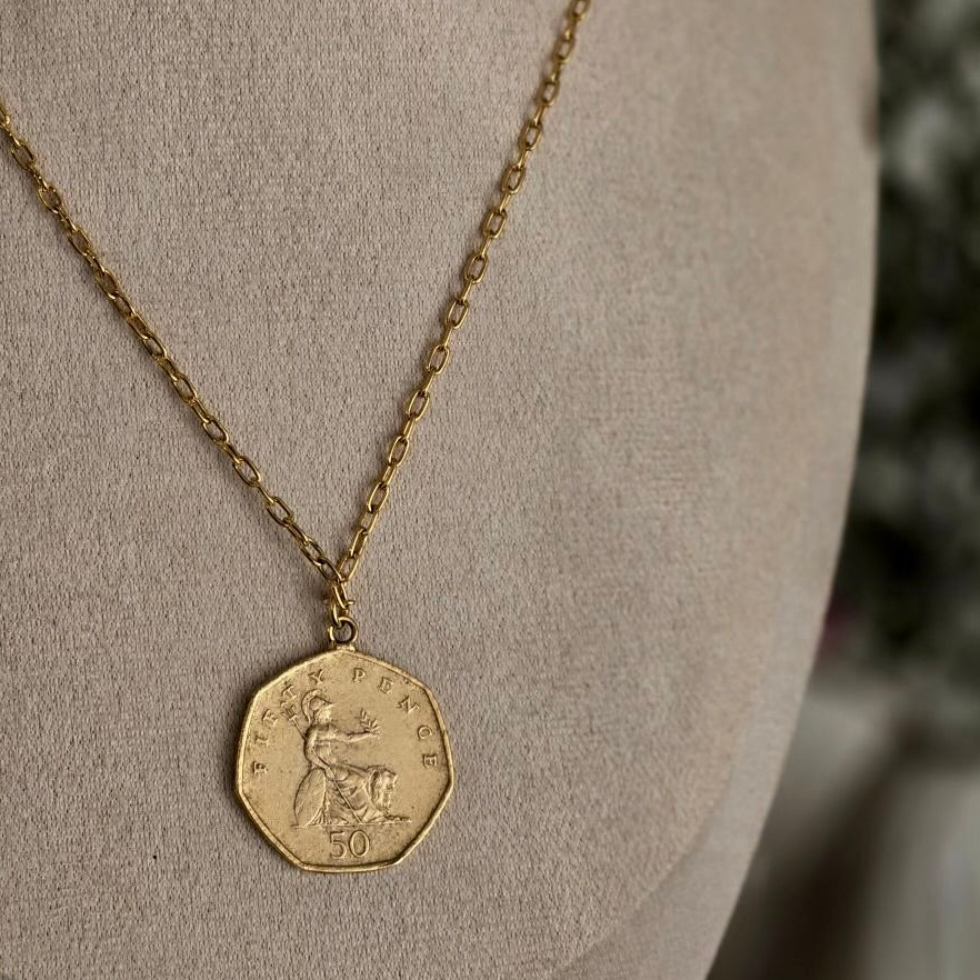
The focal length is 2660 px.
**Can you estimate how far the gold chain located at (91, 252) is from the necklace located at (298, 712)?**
Close to 6.6 cm.

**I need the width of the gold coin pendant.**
Somewhere near 2.7 cm.

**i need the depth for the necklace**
The camera is 34.0 cm from the necklace.

